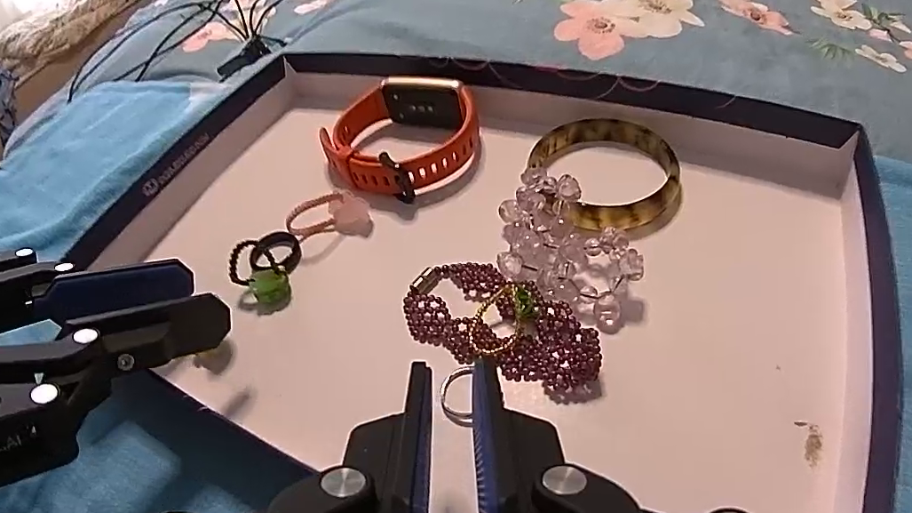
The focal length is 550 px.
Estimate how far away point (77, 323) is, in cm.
12.6
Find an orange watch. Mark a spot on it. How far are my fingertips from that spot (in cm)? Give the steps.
Where the fingertips would meet: at (452, 395), depth ≈ 12.9 cm
Orange watch: at (442, 103), depth ≈ 24.4 cm
Forward = object depth - fingertip depth = 24.4 - 12.9 = 11.5 cm
Right of the fingertips ≈ -0.4 cm
Down from the fingertips ≈ -10.1 cm
Distance = √(forward² + right² + down²) = √(11.5² + (-0.4)² + (-10.1)²) = 15.3 cm
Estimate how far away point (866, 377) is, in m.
0.122
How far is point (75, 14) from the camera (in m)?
1.633
